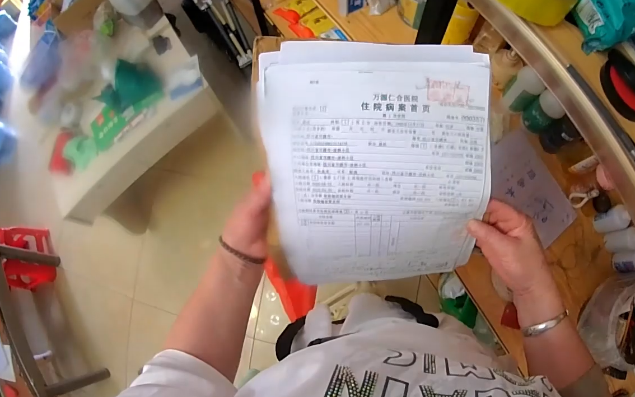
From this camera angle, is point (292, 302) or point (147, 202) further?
point (147, 202)

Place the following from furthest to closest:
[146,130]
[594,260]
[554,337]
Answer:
[146,130], [594,260], [554,337]

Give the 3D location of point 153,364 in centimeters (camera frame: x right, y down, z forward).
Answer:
(-17.5, 16.5, 29.6)

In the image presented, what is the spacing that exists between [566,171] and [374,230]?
0.62 m

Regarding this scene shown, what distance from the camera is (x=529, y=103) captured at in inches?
24.95

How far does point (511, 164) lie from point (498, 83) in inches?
8.20

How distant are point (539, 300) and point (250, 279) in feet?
1.07

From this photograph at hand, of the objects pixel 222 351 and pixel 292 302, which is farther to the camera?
pixel 292 302

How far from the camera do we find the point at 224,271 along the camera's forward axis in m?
0.38

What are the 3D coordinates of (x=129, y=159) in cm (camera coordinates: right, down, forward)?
(-73.8, -15.7, 120.1)

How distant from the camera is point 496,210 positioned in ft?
1.09

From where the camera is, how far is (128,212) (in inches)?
74.50

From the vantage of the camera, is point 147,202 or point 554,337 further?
point 147,202

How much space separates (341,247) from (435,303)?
1.31m

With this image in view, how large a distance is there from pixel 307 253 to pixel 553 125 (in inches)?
23.69

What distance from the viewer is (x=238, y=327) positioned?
37.2 centimetres

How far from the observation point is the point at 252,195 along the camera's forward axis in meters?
0.38

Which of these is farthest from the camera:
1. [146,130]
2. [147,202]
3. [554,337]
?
[147,202]

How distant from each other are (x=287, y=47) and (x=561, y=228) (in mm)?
692

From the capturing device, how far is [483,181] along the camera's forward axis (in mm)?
306

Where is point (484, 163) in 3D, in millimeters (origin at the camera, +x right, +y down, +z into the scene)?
(158, -35, 302)

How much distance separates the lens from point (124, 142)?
1162 millimetres

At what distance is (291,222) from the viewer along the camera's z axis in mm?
365
